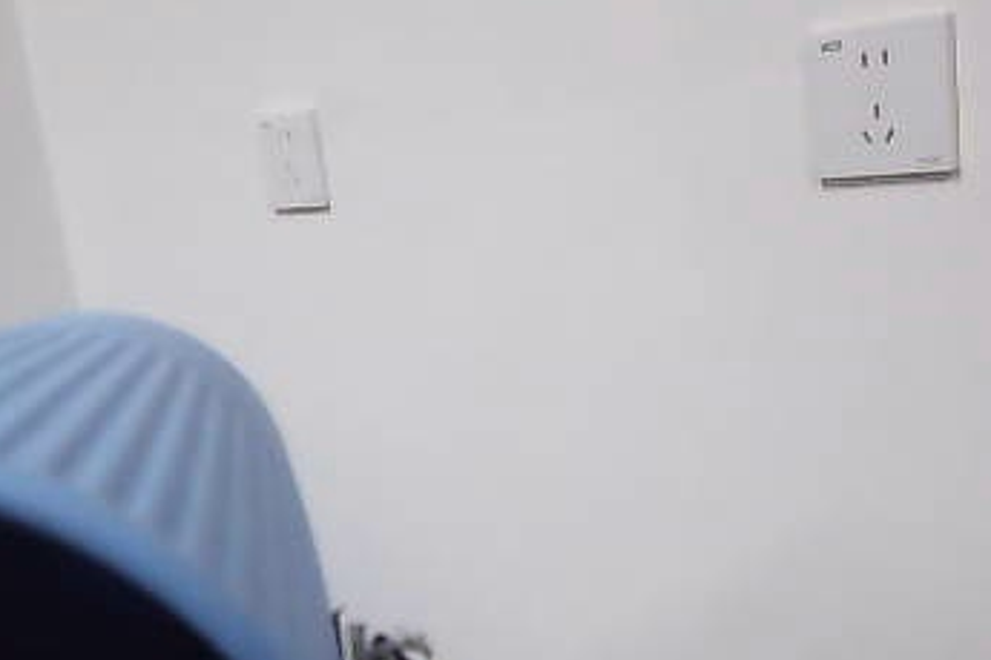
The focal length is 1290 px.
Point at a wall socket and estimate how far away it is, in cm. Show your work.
Position in the image: (880, 99)
Opposite edges: (878, 22), (887, 182)
Apparent size = sqrt((887 - 878)^2 + (182 - 22)^2) = 160 px
Actual size: about 8.9 cm
Depth = focal length * actual size / apparent size = 1290 * 8.9 / 160 = 71.8 cm
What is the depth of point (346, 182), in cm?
106.0
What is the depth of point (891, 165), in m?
0.74
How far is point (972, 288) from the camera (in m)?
0.73
